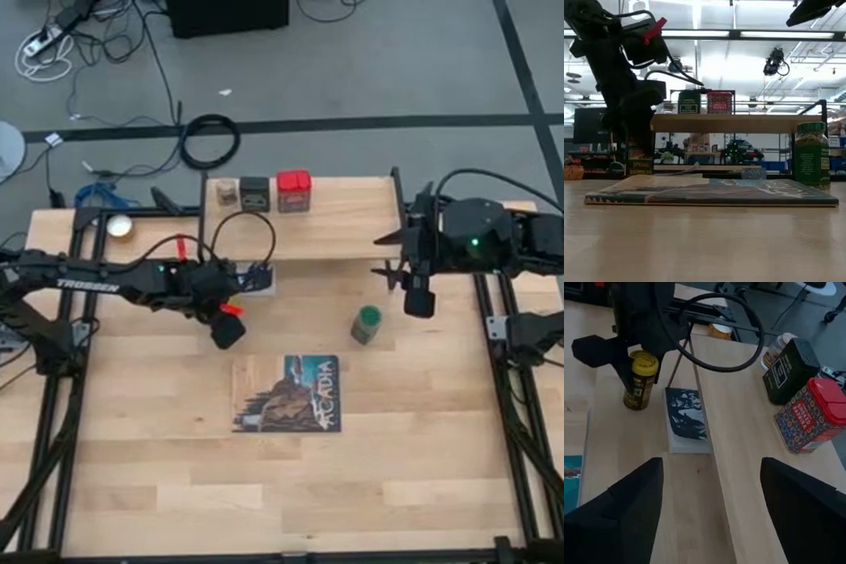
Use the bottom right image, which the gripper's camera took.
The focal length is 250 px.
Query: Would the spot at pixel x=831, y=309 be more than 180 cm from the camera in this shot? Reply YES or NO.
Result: YES
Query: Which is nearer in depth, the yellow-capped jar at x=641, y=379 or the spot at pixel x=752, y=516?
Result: the spot at pixel x=752, y=516
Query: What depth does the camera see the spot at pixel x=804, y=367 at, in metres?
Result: 0.343 m
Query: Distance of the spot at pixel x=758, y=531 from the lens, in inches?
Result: 10.7 in
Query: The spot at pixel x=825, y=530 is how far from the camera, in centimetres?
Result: 6.6 cm
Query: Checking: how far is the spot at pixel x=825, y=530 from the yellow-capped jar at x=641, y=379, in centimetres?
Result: 38.3 cm
